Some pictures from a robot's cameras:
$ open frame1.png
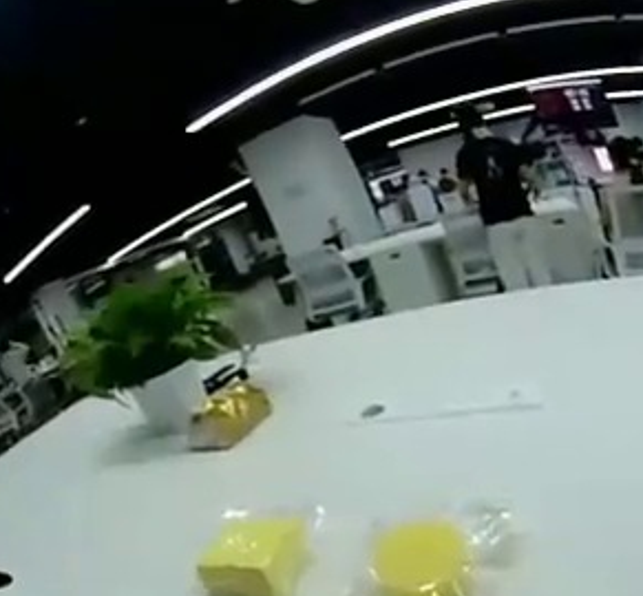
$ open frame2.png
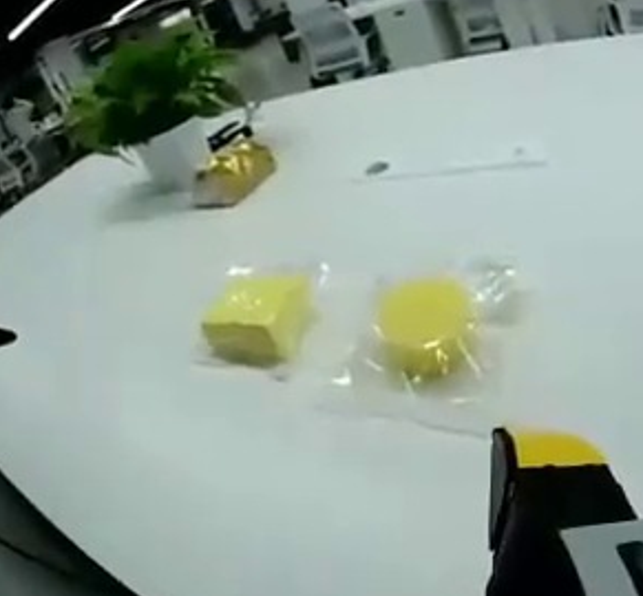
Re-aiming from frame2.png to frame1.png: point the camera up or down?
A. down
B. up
B.

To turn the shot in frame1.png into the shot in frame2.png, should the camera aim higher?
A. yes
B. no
B.

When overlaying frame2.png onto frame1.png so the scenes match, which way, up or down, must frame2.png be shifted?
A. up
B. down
B.

